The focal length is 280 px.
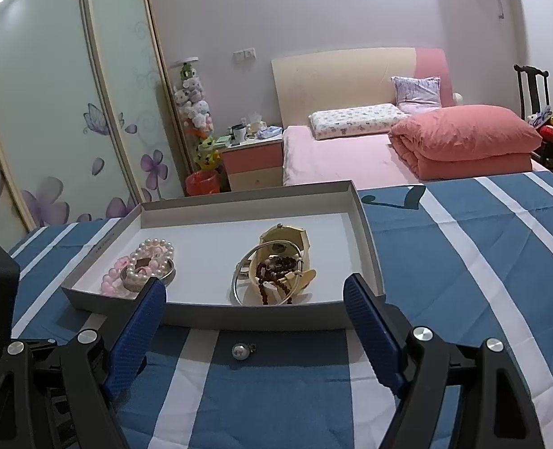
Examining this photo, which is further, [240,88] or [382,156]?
[240,88]

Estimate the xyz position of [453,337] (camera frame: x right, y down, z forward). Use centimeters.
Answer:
(13.5, 8.7, 16.5)

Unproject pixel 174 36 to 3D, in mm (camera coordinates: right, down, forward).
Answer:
(-811, -1522, 1761)

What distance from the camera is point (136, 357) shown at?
7.6cm

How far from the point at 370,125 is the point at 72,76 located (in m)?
1.758

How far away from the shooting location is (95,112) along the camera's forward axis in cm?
117.9

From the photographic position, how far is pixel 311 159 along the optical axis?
4.662 ft

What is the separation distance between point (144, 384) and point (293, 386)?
11.4cm

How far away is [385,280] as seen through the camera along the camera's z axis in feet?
0.778

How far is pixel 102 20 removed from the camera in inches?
42.83

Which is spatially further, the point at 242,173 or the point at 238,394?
the point at 242,173

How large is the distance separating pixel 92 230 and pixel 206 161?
67.88 inches

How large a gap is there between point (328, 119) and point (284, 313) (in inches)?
68.48

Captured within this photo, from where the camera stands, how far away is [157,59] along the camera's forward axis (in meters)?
1.799

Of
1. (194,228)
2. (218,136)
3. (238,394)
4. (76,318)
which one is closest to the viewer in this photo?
(238,394)

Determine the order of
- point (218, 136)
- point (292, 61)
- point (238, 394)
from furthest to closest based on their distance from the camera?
point (218, 136) > point (292, 61) > point (238, 394)

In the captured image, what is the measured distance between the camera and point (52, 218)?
89.0cm

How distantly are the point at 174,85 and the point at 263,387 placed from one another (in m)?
2.138

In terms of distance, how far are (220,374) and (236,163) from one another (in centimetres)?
187.4

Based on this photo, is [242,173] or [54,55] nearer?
[54,55]

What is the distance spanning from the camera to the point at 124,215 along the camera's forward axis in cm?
143.1

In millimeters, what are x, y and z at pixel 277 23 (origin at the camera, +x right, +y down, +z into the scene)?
(36, -1516, 1705)

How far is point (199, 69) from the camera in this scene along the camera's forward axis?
1903 millimetres
